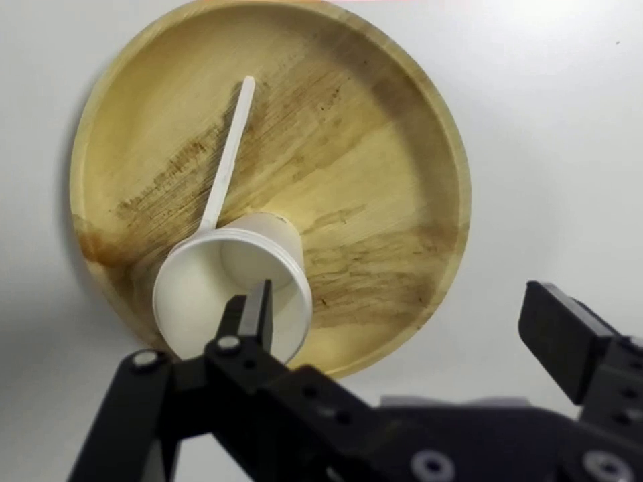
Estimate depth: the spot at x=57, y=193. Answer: around 34.7cm
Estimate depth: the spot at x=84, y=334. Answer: around 38.0cm
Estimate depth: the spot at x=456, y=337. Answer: around 39.9cm
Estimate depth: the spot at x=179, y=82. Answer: around 31.1cm
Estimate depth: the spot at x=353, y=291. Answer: around 33.6cm
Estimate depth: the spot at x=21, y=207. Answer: around 34.8cm
